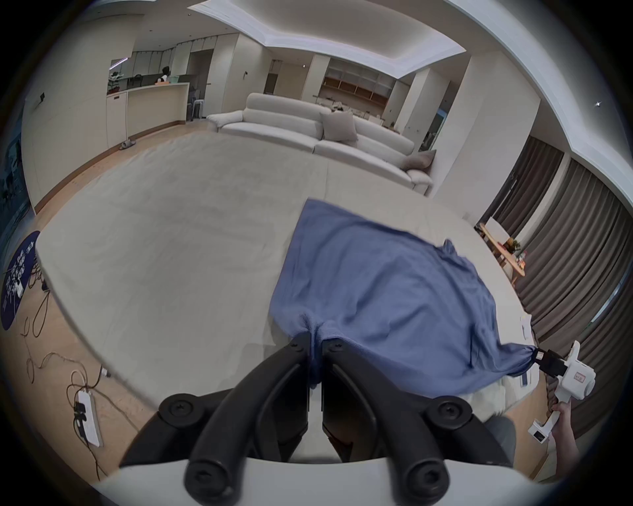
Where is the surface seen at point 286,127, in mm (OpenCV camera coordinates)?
(-381, -1593, 1998)

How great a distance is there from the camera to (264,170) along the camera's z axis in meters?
0.62

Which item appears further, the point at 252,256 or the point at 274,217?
the point at 274,217

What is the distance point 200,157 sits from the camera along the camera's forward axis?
593 mm

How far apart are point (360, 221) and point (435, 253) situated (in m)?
0.27

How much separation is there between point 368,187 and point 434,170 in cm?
159.3

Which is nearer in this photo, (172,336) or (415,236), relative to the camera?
(172,336)

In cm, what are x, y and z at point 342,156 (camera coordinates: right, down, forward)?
(27.2, -101.8, 177.1)

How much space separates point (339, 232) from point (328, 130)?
6.759 ft

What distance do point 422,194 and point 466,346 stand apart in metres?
1.99

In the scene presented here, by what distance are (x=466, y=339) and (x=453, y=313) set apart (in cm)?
8.7

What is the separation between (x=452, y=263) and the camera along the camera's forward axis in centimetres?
50.4

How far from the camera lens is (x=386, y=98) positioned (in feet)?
12.91

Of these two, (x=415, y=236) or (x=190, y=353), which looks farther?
(x=415, y=236)

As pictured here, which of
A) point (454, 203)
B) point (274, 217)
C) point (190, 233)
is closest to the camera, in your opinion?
point (190, 233)

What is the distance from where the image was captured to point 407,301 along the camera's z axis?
1.142 ft

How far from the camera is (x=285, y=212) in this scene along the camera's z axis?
0.46 m

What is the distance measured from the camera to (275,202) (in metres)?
0.48

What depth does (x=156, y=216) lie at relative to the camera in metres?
0.33

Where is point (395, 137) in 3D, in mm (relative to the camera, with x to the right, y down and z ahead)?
(1041, -1536, 2013)

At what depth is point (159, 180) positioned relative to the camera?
42.5cm

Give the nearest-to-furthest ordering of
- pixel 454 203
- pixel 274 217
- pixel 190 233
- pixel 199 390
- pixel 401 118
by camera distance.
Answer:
pixel 199 390 → pixel 190 233 → pixel 274 217 → pixel 454 203 → pixel 401 118

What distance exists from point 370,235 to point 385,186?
0.56 m
